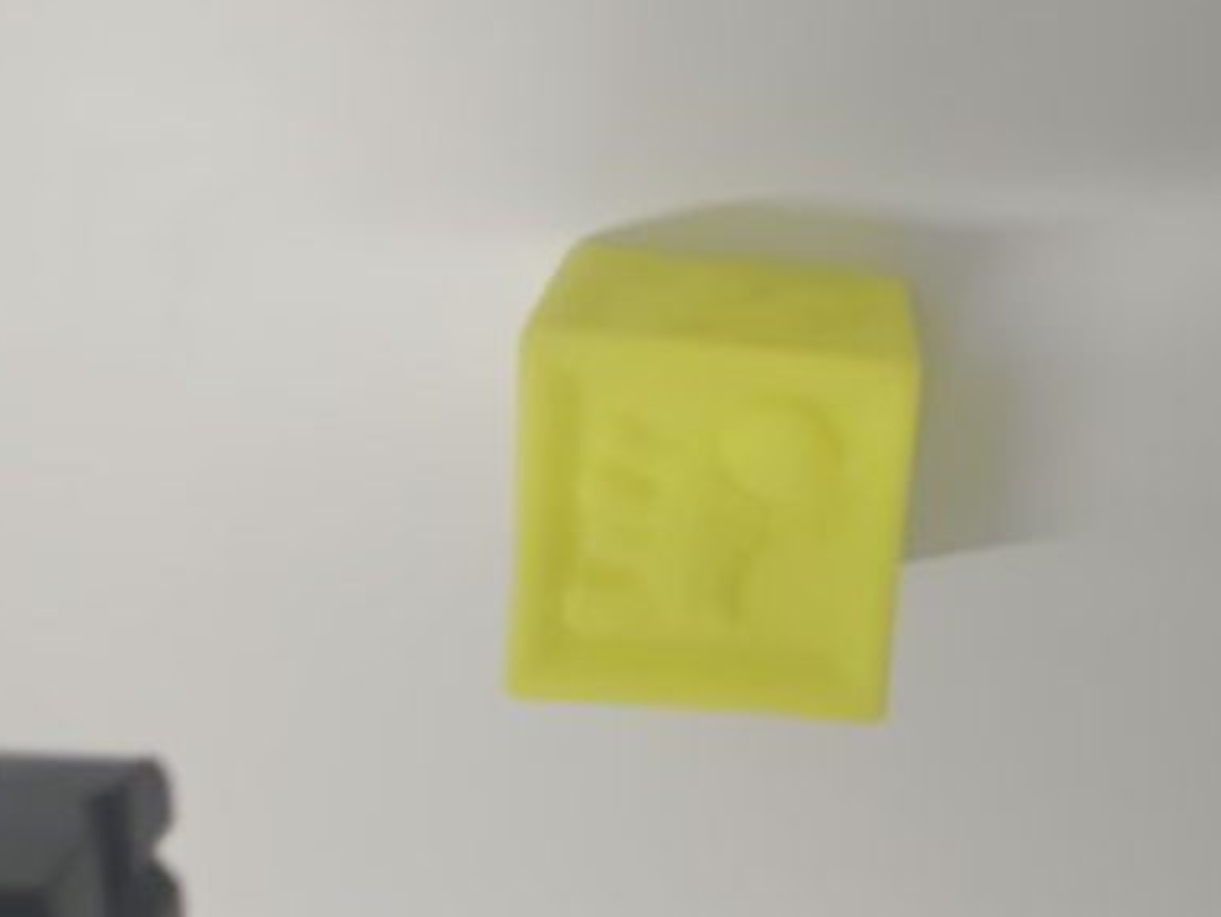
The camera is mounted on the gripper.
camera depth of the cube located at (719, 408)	0.220 m
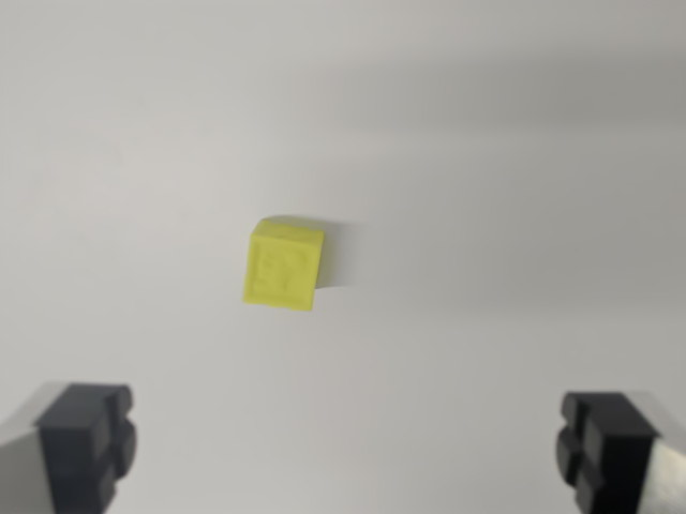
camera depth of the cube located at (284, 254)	0.408 m
